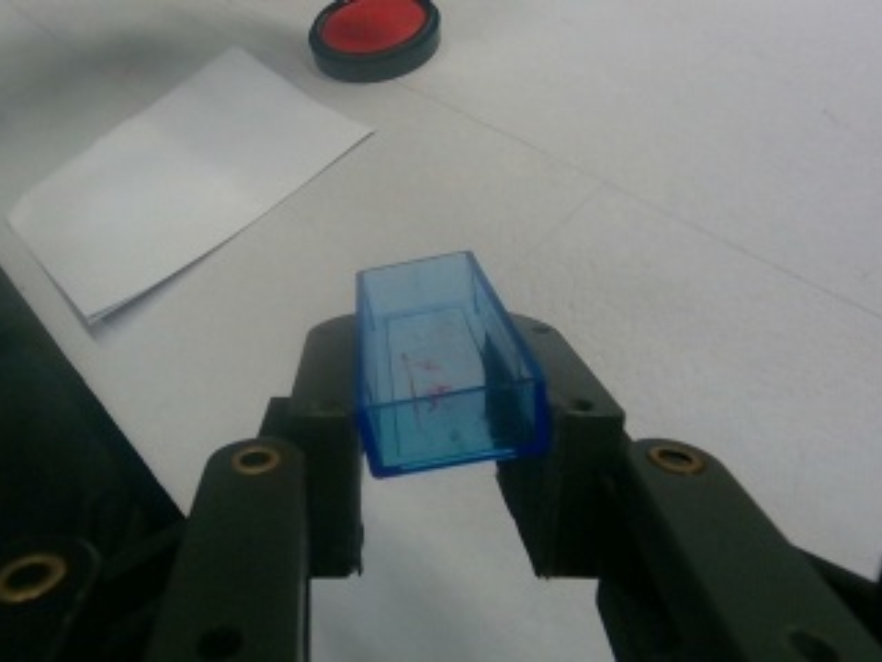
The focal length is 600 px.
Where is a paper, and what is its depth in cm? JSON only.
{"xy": [205, 158], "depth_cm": 28.7}
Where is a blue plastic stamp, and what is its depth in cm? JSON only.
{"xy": [453, 409], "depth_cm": 7.7}
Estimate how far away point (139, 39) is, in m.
0.36
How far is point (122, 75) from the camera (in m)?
0.34
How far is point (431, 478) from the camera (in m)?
0.19
